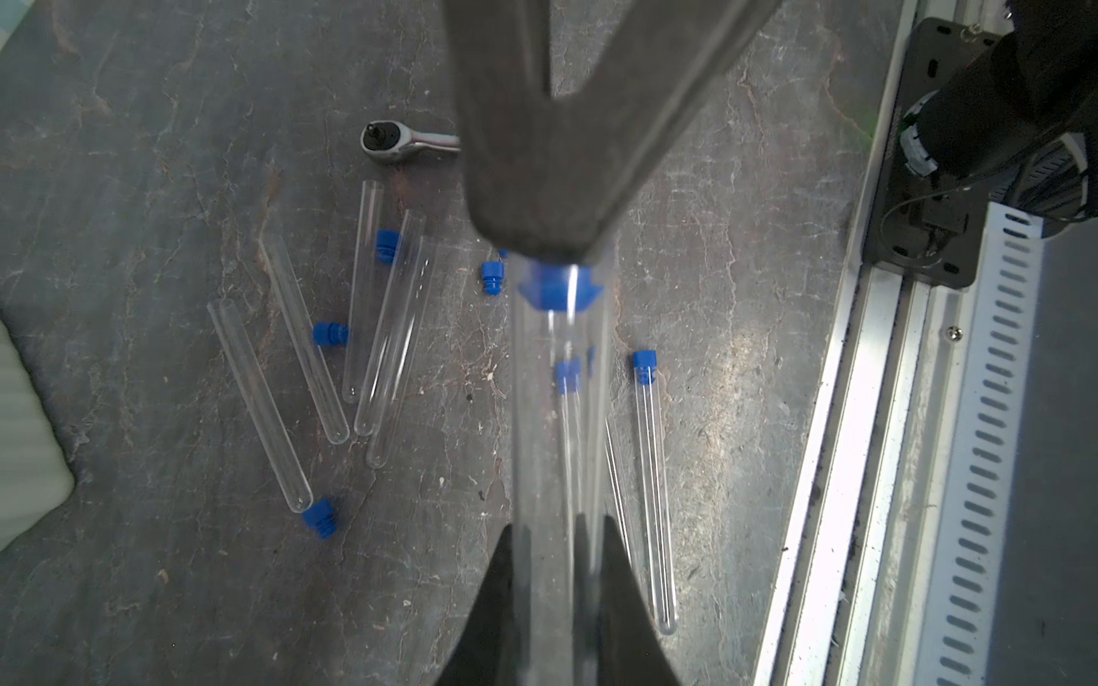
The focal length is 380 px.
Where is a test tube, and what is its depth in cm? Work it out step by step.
Position in the image: (287, 291)
Opposite edges: (267, 233), (341, 443)
Apparent span = sqrt((341 - 267)^2 + (443 - 233)^2) = 223 px
Actual span: about 15.9 cm
Depth = focal length * actual span / apparent span = 380 * 15.9 / 223 = 27.1 cm
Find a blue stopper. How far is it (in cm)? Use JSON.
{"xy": [318, 515], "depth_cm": 24.1}
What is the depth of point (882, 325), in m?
0.266
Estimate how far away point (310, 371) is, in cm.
26.4
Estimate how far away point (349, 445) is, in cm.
25.8
